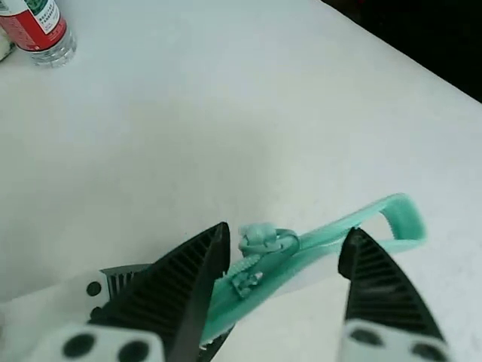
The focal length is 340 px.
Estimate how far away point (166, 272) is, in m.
0.104
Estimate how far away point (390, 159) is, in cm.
38.6
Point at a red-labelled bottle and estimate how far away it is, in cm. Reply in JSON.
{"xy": [34, 26], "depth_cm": 35.8}
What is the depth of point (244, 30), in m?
0.438
